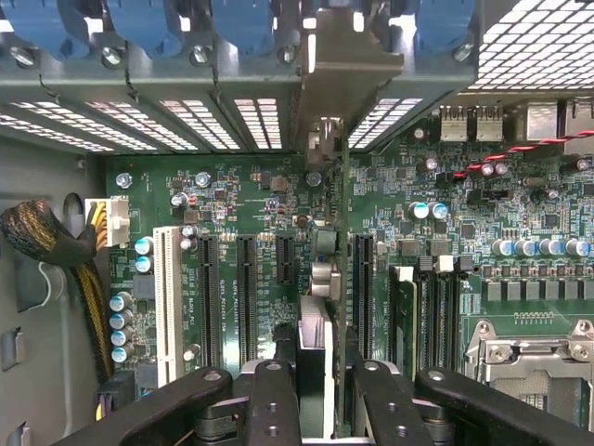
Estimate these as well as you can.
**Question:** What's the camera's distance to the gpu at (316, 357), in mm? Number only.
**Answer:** 123

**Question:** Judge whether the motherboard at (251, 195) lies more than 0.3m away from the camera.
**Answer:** no

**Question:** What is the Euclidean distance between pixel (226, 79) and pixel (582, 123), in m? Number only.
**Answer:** 0.169

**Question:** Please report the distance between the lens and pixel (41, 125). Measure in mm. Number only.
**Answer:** 121

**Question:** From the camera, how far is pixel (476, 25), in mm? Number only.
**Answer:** 84

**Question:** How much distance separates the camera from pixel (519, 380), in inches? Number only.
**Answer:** 7.8

